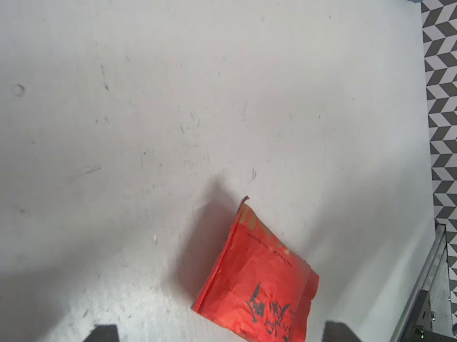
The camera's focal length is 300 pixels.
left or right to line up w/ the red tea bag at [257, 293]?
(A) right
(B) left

(A) right

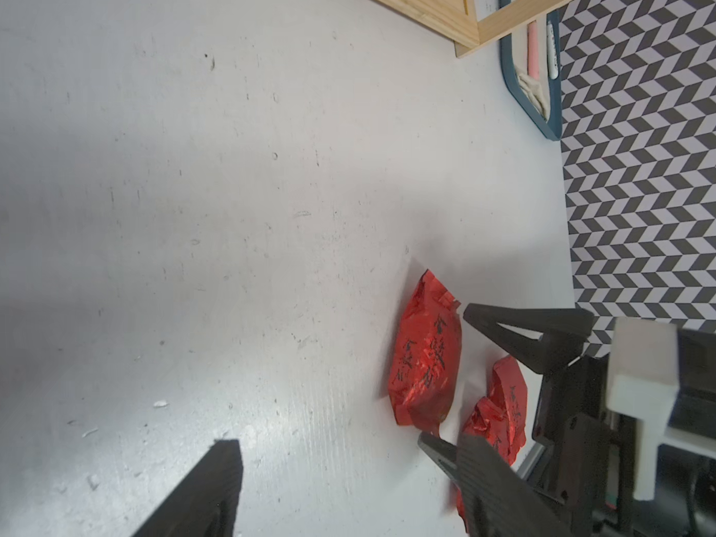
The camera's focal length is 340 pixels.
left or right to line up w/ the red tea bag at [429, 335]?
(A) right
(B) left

(A) right

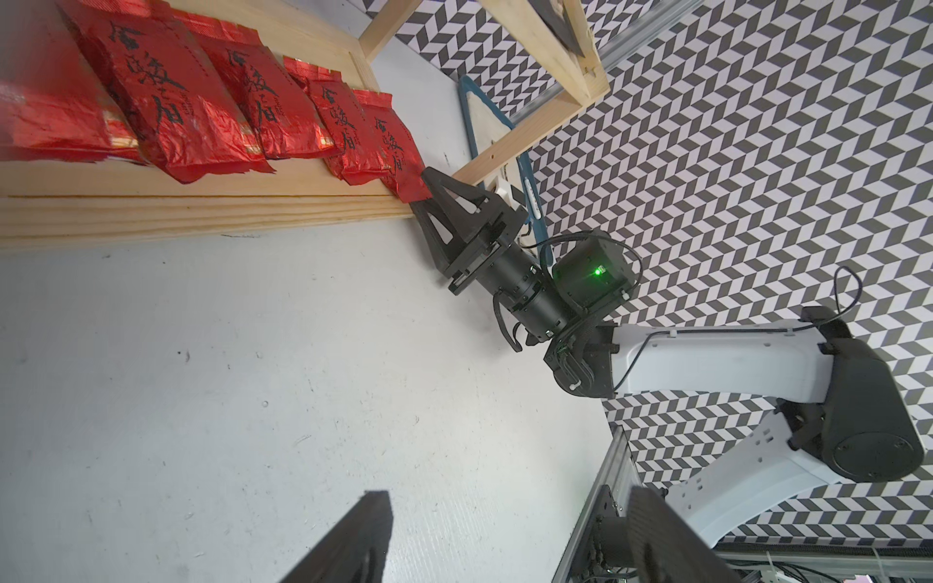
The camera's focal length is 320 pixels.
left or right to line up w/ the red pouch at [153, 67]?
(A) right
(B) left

(B) left

